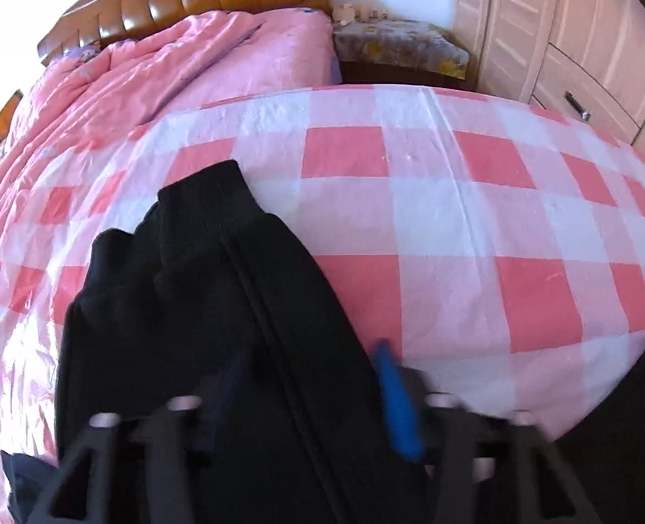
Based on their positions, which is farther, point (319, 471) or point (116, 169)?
point (116, 169)

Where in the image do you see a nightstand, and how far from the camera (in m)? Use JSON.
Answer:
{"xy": [399, 49], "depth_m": 0.866}

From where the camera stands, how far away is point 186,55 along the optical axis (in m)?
0.556

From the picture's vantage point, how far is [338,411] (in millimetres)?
101

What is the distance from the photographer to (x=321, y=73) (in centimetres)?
58.3

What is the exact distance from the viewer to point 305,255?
0.137 m

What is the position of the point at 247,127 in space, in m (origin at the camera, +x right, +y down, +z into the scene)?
(-0.060, -0.110, 0.208)

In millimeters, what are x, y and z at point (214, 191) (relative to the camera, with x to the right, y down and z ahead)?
(-66, -44, 164)

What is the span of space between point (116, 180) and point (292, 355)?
0.241 meters

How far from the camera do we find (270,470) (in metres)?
0.091

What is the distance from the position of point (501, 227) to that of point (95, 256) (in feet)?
0.862

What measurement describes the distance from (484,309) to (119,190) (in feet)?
0.944

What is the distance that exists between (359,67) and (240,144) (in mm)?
1077

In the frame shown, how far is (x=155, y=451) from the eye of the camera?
4.9cm

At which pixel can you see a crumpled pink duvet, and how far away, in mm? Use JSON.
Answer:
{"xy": [154, 81], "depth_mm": 499}

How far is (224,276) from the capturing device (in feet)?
0.427

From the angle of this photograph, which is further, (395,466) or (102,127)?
(102,127)

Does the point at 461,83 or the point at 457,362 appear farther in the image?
the point at 461,83

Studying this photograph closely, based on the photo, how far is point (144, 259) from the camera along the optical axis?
0.147 meters
